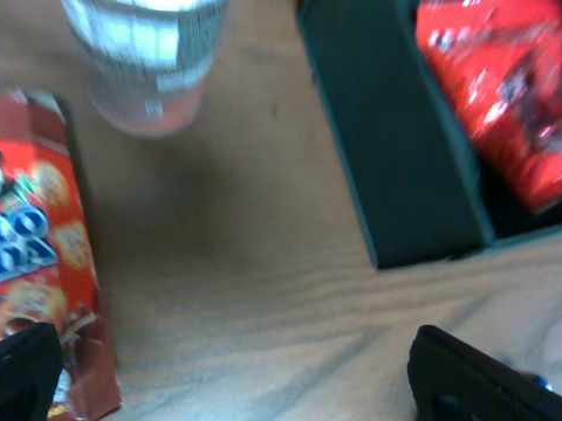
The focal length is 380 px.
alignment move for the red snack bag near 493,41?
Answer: 6.9 in to the right, then 2.5 in up
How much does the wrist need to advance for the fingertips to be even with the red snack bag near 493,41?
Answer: about 8.1 in
